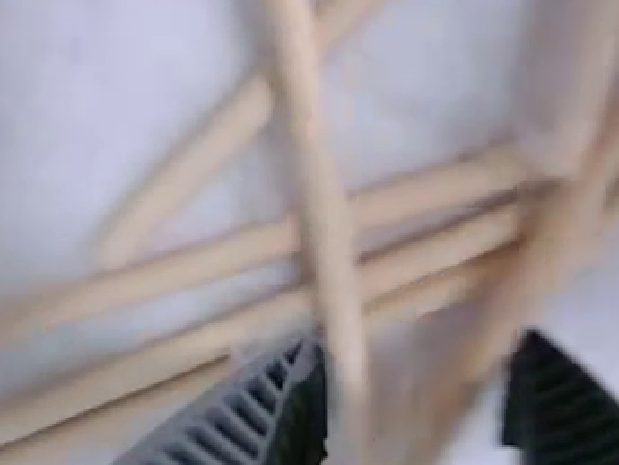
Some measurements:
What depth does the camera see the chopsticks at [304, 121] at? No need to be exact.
12 cm
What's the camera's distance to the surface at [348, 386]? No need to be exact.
13 cm
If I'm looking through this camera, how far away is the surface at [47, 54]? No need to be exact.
12 cm
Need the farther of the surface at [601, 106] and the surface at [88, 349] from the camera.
the surface at [88, 349]
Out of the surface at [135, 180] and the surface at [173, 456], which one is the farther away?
the surface at [135, 180]
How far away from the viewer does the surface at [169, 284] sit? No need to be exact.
13 cm
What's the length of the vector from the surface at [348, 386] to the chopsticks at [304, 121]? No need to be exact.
4 cm
